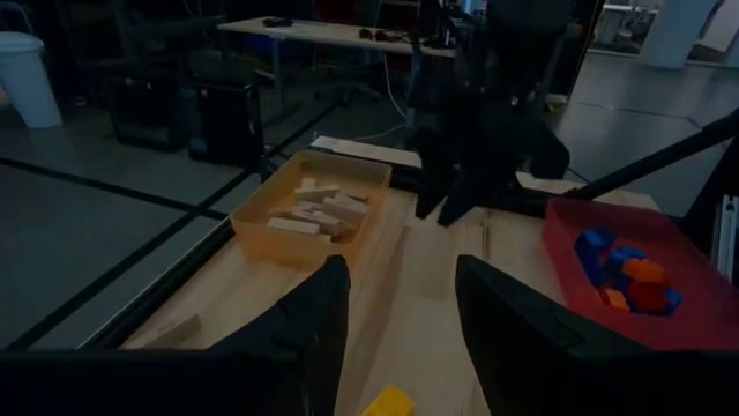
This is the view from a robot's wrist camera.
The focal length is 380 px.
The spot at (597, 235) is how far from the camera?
0.56 metres

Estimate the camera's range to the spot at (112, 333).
0.41 metres

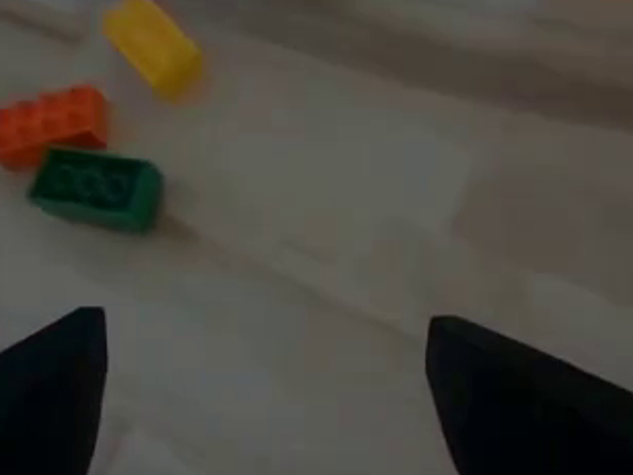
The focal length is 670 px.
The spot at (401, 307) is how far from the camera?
0.29 metres

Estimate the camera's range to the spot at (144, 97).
0.36 metres

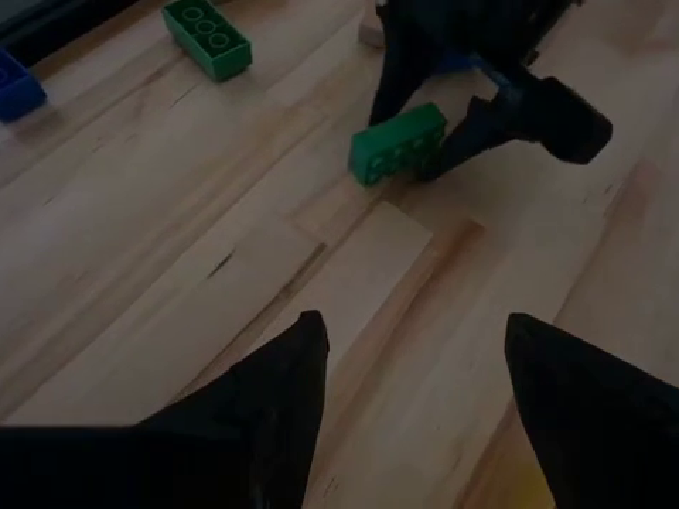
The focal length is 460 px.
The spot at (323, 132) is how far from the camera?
0.33 metres

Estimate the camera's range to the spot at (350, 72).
0.35 metres

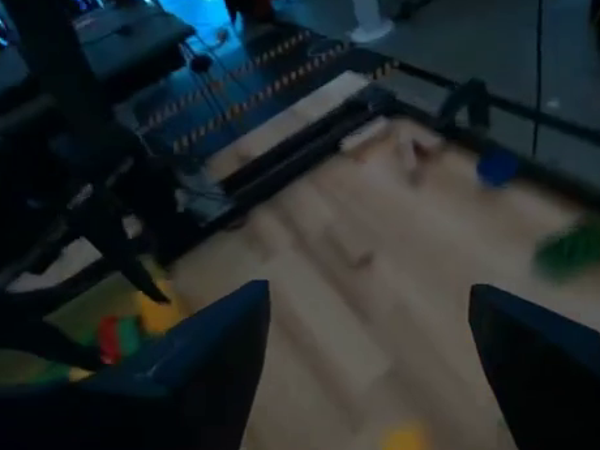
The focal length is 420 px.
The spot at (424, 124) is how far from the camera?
0.57 metres

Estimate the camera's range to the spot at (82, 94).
0.47 metres

